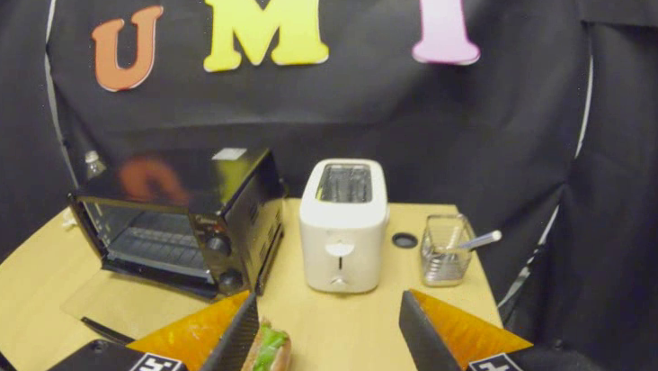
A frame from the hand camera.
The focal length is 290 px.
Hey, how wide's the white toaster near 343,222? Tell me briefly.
The real-world width of the white toaster near 343,222 is close to 11.6 cm.
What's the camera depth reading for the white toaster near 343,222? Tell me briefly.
The white toaster near 343,222 sits 37.8 cm from the camera.
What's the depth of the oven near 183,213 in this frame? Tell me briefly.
The camera is separated from the oven near 183,213 by 33.5 cm.
